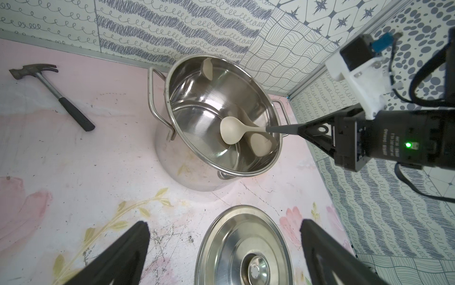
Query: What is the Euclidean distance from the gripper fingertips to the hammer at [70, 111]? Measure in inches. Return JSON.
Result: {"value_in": 15.5}
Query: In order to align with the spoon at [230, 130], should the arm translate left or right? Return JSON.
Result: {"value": "right"}
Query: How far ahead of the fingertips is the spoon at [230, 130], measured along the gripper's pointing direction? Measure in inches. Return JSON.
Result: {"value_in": 14.5}
